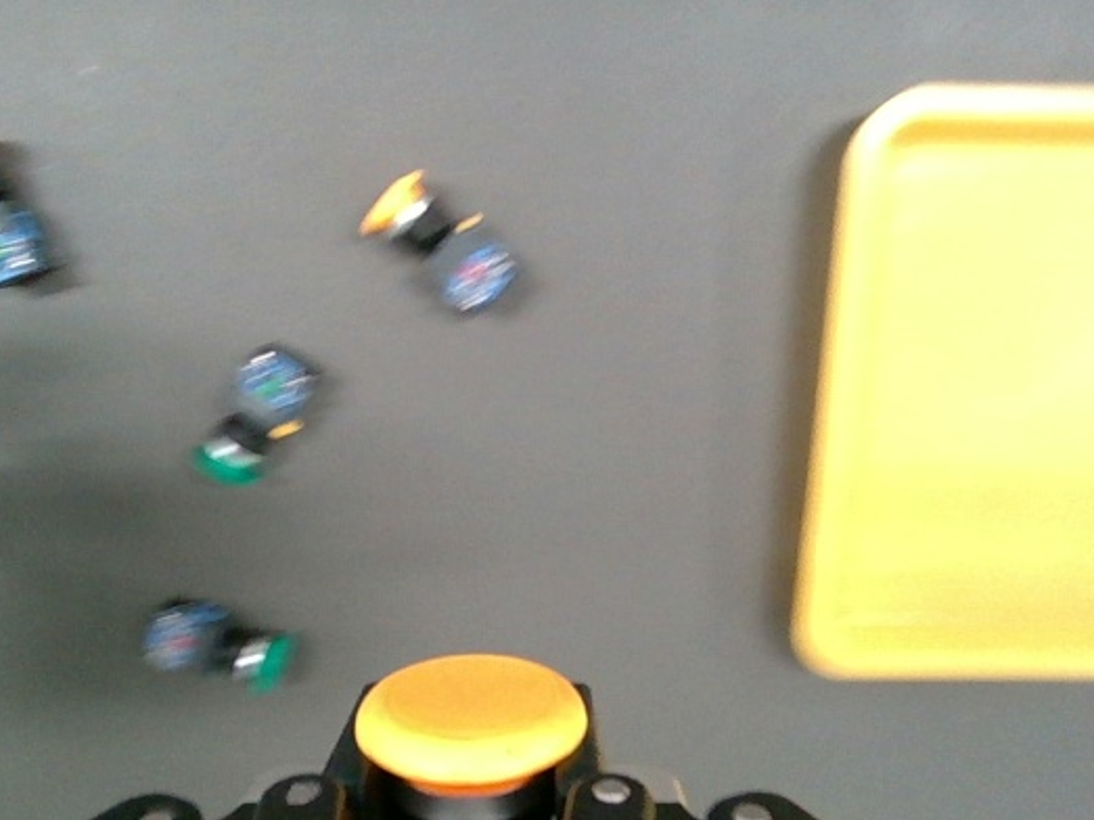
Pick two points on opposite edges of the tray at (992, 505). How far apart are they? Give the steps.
Real span ≈ 34.0 cm
Edges: (984, 86), (984, 676)
Span in the image = 676 - 86 = 590 px
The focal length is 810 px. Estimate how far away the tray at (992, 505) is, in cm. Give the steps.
Depth = focal length * real span / span in the image = 810 * 34.0 / 590 = 46.7 cm
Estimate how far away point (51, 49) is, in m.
0.43
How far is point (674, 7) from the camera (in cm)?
42.6
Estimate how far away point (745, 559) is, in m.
0.51
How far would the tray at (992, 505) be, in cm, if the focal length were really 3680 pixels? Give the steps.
Depth = focal length * real span / span in the image = 3680 * 34.0 / 590 = 212.1 cm
